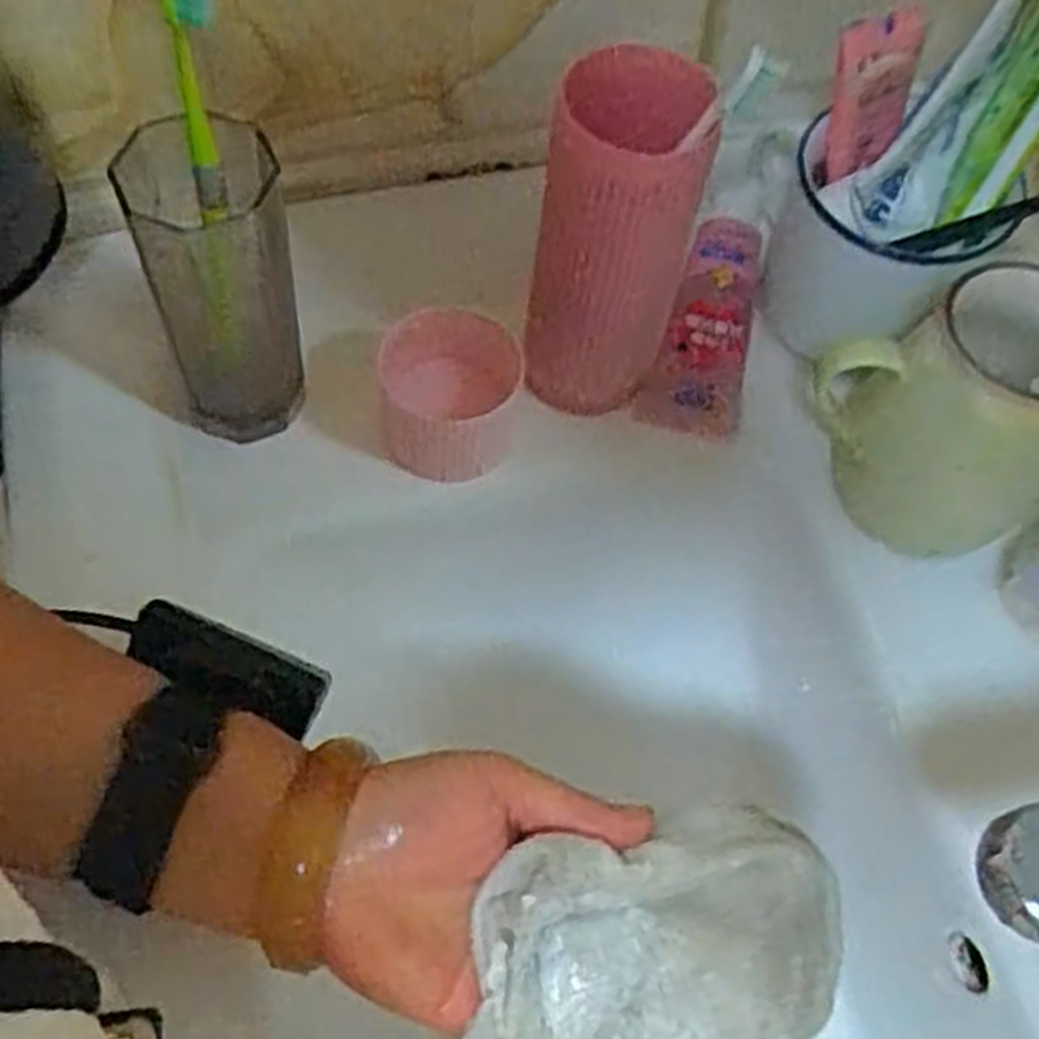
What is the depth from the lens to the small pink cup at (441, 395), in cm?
48.7
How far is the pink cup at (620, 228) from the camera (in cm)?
45.9
